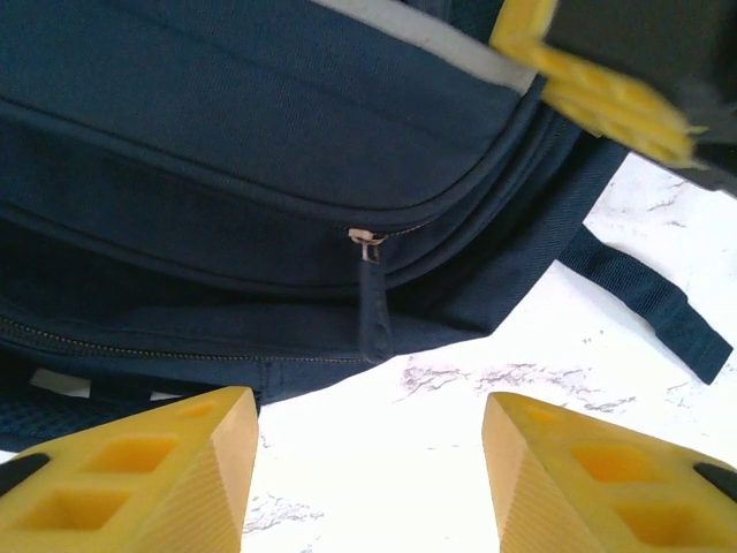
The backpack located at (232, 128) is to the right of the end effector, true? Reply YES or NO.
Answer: NO
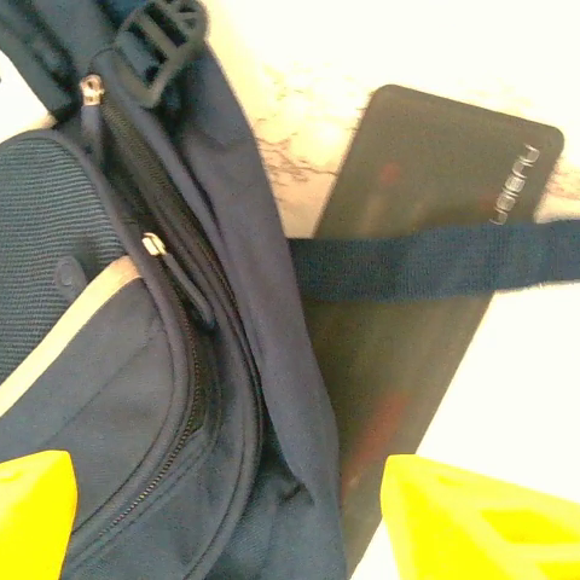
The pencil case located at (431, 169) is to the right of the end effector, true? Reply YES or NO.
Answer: YES
